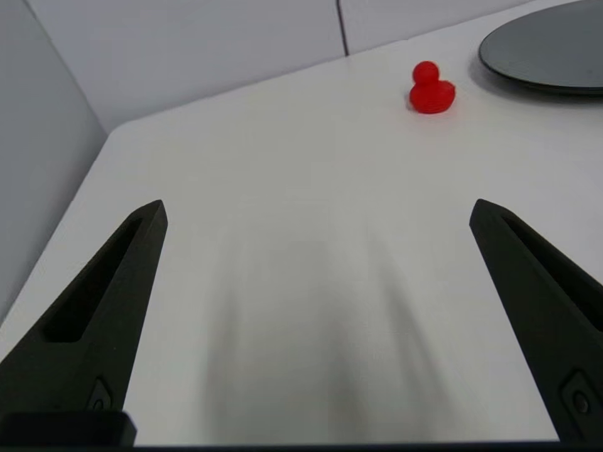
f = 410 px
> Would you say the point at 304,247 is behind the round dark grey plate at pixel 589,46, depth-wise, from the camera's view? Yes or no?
No.
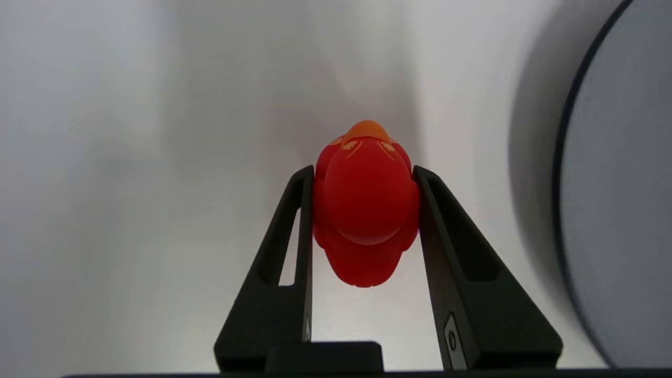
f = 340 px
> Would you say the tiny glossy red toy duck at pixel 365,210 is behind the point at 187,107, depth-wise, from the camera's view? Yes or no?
No.
